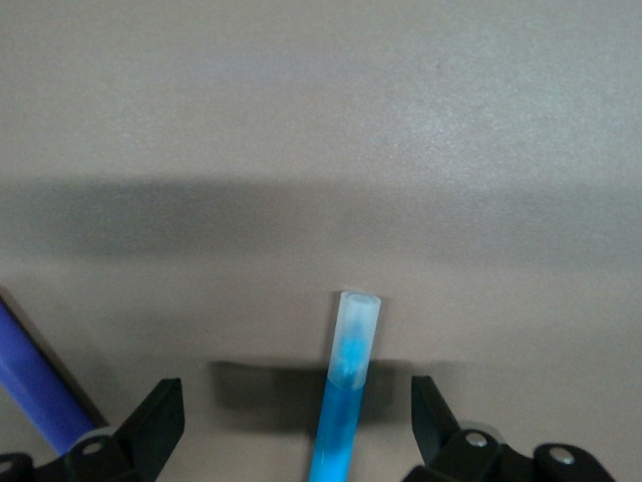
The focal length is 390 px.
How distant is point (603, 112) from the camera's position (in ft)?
0.456

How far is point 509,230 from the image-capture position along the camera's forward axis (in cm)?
14.8

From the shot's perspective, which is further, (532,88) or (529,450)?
(529,450)

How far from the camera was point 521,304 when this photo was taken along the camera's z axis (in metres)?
0.153

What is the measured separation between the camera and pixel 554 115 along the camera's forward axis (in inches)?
5.50

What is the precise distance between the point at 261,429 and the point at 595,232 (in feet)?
0.513

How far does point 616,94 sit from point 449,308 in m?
0.098

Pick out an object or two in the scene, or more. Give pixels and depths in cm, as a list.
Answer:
- blue marker (347, 401): 15.2 cm

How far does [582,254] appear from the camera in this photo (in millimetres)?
148

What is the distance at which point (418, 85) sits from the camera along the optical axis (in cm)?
14.0

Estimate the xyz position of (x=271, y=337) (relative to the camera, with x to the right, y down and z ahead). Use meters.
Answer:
(-0.021, 0.039, 0.159)

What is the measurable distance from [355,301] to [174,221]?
7.7 cm

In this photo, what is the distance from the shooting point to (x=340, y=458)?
15.8cm

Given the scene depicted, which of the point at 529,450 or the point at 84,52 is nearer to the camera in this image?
the point at 84,52

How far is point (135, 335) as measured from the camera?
0.160 metres

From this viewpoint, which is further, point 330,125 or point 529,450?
point 529,450

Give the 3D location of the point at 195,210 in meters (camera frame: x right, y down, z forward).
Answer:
(-0.050, -0.012, 0.150)

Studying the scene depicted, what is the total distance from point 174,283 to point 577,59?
172 millimetres
